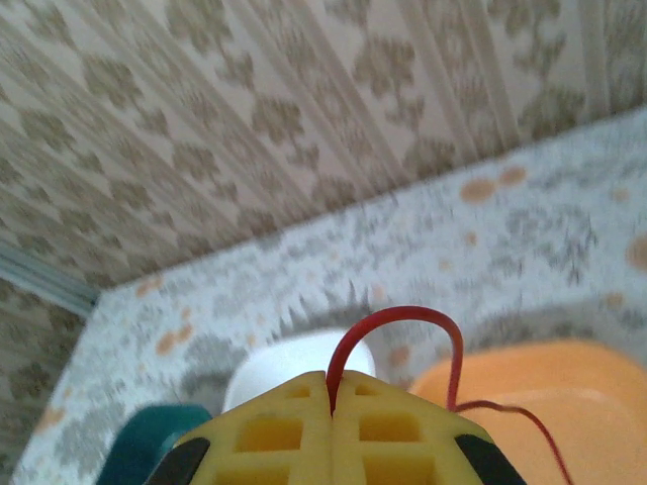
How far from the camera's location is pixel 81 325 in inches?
33.39

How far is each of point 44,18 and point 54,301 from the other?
60.6 centimetres

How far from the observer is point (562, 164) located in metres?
0.417

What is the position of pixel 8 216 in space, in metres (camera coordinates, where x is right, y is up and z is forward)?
(-0.549, 0.044, 0.673)

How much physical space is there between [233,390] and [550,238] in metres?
0.345

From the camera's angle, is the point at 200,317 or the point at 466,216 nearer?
the point at 466,216

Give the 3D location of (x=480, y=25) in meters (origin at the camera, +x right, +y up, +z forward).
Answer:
(0.147, 0.206, 0.372)

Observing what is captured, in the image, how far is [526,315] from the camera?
1.150 feet

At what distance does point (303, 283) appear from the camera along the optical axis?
52.4cm

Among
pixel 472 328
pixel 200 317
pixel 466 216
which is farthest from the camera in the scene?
pixel 200 317

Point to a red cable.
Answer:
(394, 313)

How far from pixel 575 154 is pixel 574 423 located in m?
0.275

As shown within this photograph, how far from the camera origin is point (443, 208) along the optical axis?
47.0 cm

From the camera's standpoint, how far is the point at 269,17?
38.2cm

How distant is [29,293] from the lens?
2.562 feet

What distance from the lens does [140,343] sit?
0.645 meters

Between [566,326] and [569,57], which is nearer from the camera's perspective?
[566,326]

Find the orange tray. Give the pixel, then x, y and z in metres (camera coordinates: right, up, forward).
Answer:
(567,394), at (0.184, -0.116, 0.298)

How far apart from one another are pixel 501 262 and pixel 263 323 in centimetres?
30.1
